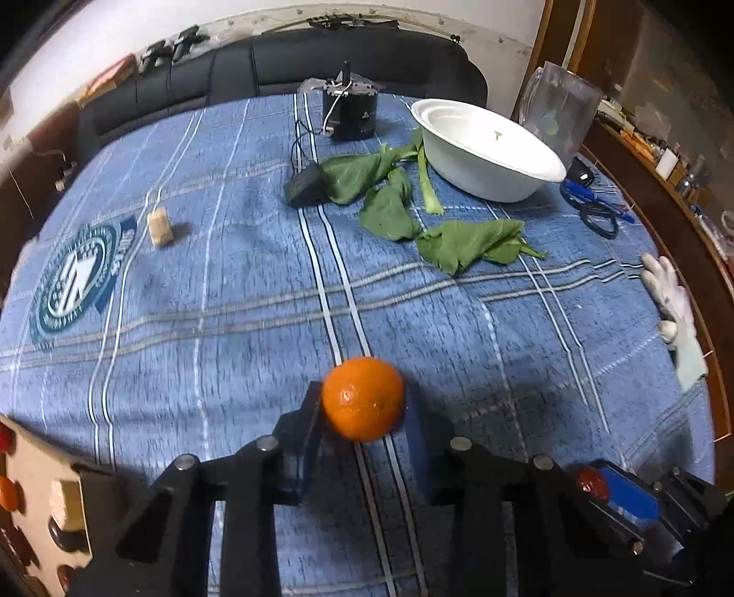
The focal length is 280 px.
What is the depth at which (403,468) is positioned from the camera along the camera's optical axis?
0.112m

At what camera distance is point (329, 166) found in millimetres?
192

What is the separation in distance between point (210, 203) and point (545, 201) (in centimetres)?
30.8

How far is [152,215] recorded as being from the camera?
0.149m

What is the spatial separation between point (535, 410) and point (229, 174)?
11.36 inches

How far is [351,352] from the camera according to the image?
13.6 centimetres

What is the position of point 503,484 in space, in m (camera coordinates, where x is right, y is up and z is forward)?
(0.039, -0.046, 0.061)

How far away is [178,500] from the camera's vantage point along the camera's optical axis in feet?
0.159

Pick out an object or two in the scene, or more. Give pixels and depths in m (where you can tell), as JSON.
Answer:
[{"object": "orange", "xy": [364, 398], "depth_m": 0.099}, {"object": "white bowl", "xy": [489, 152]}, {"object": "desk", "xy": [257, 294], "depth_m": 0.149}, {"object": "cardboard tray", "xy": [44, 501]}]

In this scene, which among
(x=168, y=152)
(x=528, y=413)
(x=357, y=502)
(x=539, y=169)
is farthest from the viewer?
(x=168, y=152)

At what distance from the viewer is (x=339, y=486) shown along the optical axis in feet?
0.347

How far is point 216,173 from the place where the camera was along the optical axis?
0.690 feet

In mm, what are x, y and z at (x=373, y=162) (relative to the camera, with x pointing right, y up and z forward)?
(8, 118, 195)

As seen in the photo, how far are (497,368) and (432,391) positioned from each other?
0.038m

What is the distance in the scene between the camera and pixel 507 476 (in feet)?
0.207

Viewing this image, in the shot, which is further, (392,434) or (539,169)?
(539,169)

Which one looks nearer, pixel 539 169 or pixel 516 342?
pixel 516 342

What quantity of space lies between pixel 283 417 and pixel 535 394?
0.127 metres
